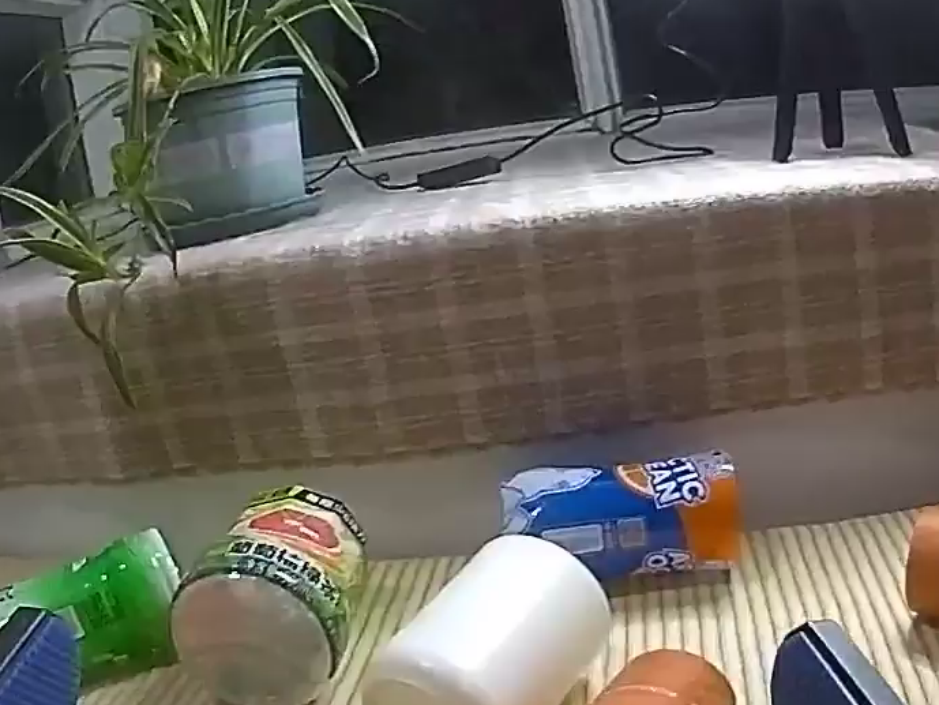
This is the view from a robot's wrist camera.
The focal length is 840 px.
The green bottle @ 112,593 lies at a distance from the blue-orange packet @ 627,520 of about 27.1 cm.
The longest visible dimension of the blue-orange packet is 12.0 cm.
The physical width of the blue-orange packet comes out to 5.8 cm.
